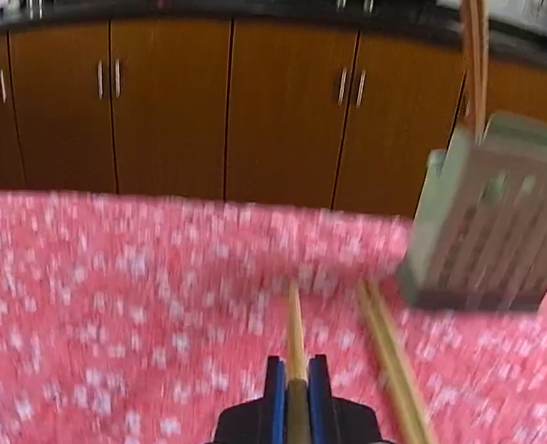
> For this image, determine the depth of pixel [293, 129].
138.7 centimetres
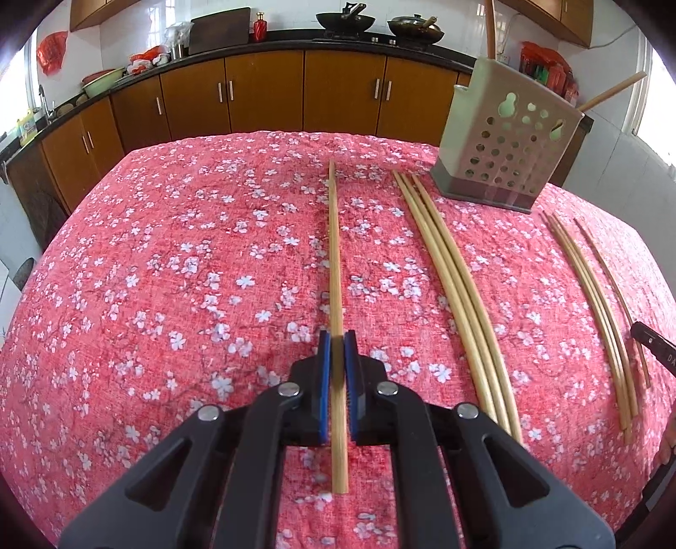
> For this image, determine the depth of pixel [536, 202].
26.0 centimetres
